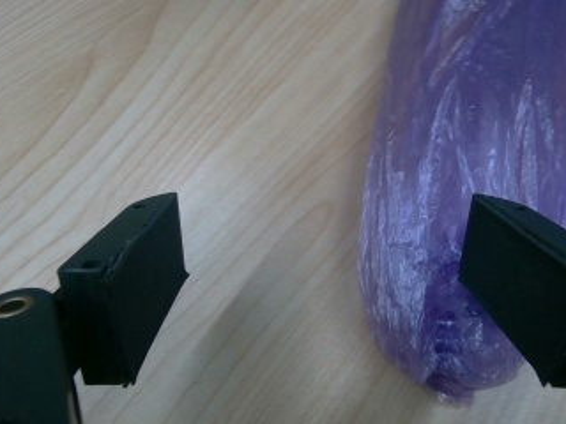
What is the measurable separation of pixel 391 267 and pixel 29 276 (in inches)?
4.53

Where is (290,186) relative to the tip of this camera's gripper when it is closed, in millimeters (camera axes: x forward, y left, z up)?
(28, 10, 11)

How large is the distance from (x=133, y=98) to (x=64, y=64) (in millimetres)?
40

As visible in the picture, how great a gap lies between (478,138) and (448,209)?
2.4cm

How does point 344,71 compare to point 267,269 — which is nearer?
point 267,269

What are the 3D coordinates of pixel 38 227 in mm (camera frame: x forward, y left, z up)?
(135, 85, -5)

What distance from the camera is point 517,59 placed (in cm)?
11.7

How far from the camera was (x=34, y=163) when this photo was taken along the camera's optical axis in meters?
0.147

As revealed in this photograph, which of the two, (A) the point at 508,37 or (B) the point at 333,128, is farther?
(B) the point at 333,128

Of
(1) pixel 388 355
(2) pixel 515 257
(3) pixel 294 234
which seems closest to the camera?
(2) pixel 515 257

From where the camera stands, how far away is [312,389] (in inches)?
4.27

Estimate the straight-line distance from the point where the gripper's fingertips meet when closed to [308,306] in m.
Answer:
0.029

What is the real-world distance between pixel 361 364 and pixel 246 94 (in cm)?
11.2

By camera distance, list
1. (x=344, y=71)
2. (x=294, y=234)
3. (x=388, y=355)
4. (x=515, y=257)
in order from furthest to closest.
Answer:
(x=344, y=71), (x=294, y=234), (x=388, y=355), (x=515, y=257)

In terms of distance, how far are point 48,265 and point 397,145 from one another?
117mm

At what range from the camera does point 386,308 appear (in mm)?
91

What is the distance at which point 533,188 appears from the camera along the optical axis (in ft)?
0.321

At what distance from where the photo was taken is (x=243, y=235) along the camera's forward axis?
0.131m

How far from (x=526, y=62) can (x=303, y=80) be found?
0.082 meters

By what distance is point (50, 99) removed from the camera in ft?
0.532

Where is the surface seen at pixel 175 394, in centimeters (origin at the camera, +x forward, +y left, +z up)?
(10.9, 3.0, -5.2)

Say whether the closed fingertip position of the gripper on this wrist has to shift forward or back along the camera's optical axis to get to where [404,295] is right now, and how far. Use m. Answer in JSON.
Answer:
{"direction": "back", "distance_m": 0.022}

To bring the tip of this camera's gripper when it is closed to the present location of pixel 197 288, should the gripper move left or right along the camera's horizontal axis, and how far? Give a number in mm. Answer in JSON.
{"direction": "left", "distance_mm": 40}

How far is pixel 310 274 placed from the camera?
12.4 centimetres

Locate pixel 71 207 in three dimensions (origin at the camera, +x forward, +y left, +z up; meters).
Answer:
(0.138, 0.075, 0.002)

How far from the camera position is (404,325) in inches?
3.41

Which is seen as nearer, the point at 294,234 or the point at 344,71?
the point at 294,234
